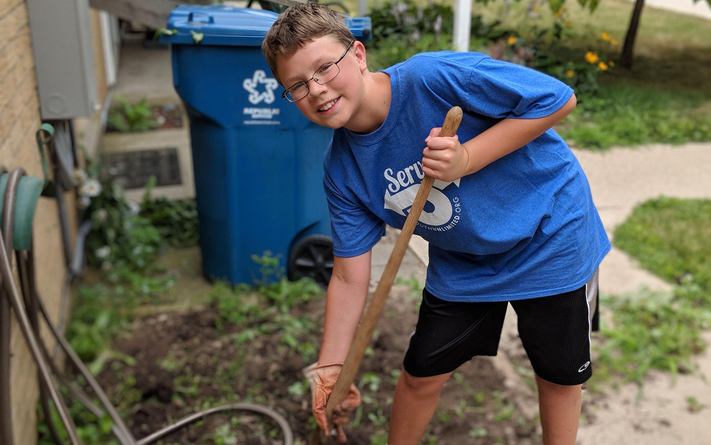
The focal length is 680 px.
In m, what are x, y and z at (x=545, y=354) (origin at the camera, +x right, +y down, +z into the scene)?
(0.49, 0.34, 1.75)

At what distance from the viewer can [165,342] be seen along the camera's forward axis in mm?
3334

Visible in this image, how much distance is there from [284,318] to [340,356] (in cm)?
174

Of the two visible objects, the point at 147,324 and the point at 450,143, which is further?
the point at 147,324

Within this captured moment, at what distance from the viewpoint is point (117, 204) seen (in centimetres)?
417

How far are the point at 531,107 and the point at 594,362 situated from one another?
6.59ft

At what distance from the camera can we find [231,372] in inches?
122

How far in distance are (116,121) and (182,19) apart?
343 cm

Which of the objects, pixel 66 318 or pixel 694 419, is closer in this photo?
pixel 694 419

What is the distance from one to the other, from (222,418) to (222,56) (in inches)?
65.1

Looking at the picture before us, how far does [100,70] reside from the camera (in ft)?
20.6

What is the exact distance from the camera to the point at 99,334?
3.37 m

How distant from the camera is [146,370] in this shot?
10.2 ft

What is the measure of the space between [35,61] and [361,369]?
208 cm

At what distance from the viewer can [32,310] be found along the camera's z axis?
2305mm

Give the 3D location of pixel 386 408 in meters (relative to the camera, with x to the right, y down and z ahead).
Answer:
(0.13, 0.78, 2.84)

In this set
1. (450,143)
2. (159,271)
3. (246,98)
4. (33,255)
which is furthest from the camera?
(159,271)

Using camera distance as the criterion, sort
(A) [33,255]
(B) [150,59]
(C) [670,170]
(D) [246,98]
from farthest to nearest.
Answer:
1. (B) [150,59]
2. (C) [670,170]
3. (D) [246,98]
4. (A) [33,255]

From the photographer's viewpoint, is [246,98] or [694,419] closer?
[694,419]

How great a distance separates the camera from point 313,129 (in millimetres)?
3453

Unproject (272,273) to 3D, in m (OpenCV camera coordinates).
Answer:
(-0.46, 0.28, 3.73)

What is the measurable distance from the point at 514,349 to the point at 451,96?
2002 mm

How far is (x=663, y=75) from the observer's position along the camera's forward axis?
24.9ft
